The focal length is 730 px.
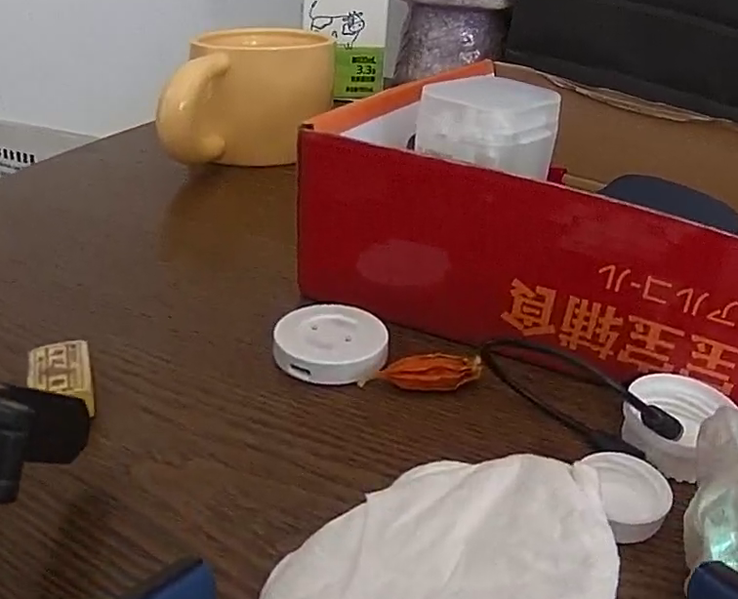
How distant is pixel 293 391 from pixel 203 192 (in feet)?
0.663

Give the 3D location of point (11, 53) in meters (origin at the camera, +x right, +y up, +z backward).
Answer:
(-0.614, 0.433, -1.085)

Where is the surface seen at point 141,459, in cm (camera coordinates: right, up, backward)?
(-6.9, -4.6, -20.7)

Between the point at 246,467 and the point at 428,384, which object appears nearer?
the point at 246,467

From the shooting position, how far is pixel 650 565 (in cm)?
17.7

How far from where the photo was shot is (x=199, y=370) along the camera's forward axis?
0.249 m

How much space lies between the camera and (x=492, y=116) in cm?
27.4

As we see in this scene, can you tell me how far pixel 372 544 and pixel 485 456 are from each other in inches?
2.58

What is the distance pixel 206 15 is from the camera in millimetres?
859

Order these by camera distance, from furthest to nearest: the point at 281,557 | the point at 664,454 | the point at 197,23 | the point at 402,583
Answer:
the point at 197,23, the point at 664,454, the point at 281,557, the point at 402,583

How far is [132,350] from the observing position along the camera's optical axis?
258 millimetres

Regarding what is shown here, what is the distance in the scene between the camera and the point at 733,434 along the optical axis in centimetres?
15.3

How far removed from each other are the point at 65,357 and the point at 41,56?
101.6cm

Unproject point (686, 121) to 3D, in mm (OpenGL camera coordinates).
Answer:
(188, 113, -401)

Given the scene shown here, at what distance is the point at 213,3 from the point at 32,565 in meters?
0.817

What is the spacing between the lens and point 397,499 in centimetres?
17.8

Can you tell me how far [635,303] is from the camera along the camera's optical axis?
230mm

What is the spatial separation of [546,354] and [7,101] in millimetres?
1196

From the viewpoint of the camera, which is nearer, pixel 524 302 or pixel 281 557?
pixel 281 557

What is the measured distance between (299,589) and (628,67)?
0.510 m

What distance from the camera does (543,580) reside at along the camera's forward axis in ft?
0.440

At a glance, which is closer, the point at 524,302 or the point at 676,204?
the point at 524,302

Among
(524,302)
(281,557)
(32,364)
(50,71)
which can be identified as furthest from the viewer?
(50,71)
